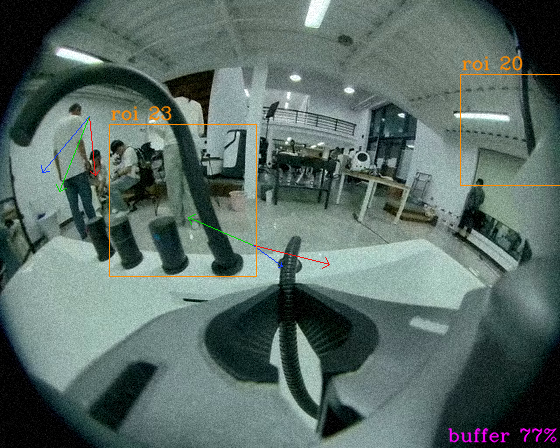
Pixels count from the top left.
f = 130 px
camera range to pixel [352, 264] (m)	0.25
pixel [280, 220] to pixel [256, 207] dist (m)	0.53
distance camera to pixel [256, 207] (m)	2.05
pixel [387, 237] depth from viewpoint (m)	1.65
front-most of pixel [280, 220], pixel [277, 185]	pixel [280, 220]
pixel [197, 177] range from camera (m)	0.15
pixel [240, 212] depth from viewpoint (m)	1.85
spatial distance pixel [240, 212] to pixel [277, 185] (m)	0.79
